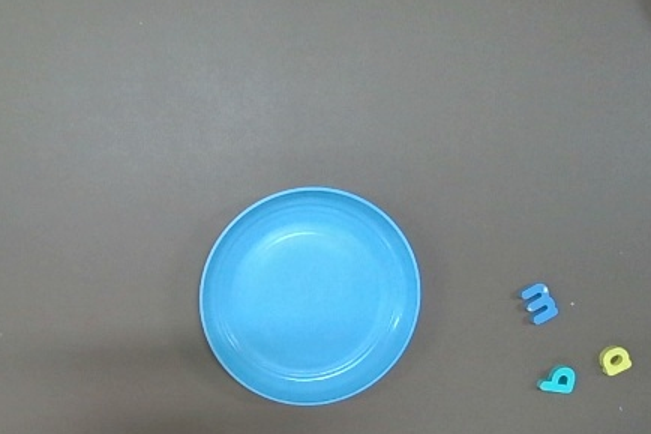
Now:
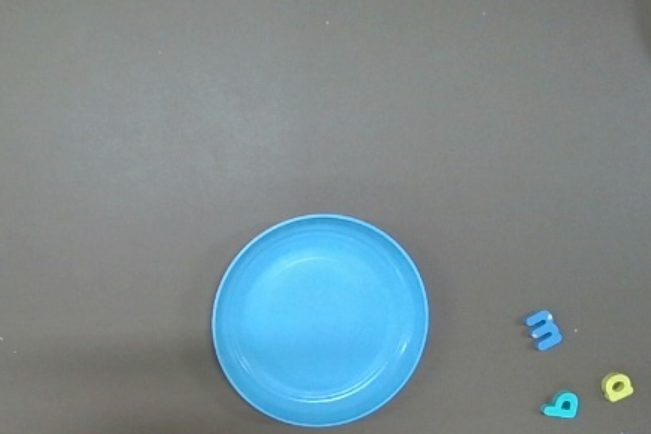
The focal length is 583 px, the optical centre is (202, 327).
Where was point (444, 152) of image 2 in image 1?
[435, 122]
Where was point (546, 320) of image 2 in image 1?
[542, 293]
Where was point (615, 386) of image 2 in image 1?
[613, 360]
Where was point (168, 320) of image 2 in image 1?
[155, 299]
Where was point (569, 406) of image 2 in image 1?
[566, 381]
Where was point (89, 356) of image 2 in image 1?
[75, 338]
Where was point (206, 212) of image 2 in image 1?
[191, 188]
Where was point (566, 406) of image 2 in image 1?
[563, 381]
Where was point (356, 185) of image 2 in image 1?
[345, 157]
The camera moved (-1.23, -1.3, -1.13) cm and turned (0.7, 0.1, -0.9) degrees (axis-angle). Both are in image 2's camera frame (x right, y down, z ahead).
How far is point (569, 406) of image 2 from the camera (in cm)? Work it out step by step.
Same point in image 1: (566, 381)
Lens distortion: small
With the camera's turn undone = (566, 381) rotated by (-0.7, -0.1, 0.9) degrees = (564, 394)
Disparity in y = 394 − 406 = -12 px
Pixels from centre = 394 − 327 = 67 px
Depth = (focal length × move down − pixels from centre × move ahead) / disparity = (583 × (-1.3) − 67 × (-1.13)) / (-12) = (-757.9 − (-75.71)) / (-12) = -682.19 / (-12) = 56.8 cm
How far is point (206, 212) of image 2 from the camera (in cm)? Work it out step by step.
Same point in image 1: (191, 188)
Lens distortion: small
With the camera's turn undone = (191, 188) rotated by (-0.7, -0.1, 0.9) degrees = (192, 195)
Disparity in y = 195 − 212 = -17 px
Pixels from centre = 195 − 327 = -132 px
Depth = (focal length × move down − pixels from centre × move ahead) / disparity = (583 × (-1.3) − (-132) × (-1.13)) / (-17) = (-757.9 − 149.16) / (-17) = -907.06 / (-17) = 53.4 cm
